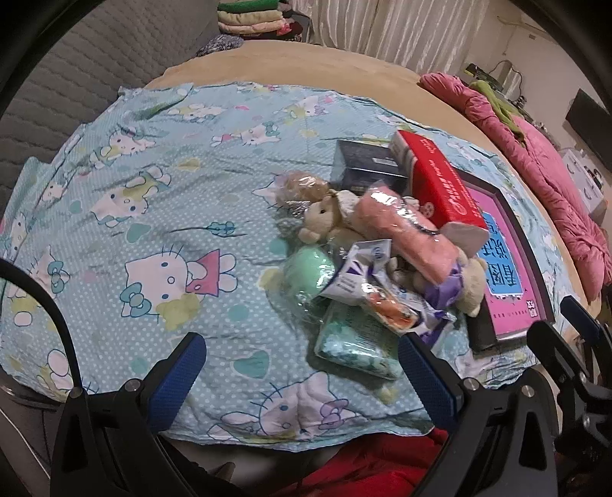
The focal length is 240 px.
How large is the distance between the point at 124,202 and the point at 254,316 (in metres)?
0.224

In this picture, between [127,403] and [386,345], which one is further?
[386,345]

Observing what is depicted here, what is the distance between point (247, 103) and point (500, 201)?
575mm

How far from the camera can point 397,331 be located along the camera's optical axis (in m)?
0.156

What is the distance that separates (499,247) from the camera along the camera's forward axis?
294mm

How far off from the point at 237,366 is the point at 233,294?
61 mm

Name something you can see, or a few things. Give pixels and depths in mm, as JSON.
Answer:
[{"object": "mint pack", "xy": [355, 337], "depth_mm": 171}]

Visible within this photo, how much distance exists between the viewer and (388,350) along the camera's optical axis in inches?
6.62

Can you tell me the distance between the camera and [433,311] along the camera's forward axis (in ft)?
0.555

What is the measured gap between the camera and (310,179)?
0.235 metres

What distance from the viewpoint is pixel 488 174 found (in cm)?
44.6

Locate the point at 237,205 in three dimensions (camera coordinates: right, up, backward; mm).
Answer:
(-74, 70, -250)

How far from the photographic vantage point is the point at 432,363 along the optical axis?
3.10 inches

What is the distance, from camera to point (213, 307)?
187 millimetres

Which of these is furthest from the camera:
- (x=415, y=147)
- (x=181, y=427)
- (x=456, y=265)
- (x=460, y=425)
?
(x=415, y=147)

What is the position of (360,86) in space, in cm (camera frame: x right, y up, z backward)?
(18.1, 57.9, -57.2)

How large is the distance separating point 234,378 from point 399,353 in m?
0.126

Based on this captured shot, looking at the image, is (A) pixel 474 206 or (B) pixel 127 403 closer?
(B) pixel 127 403
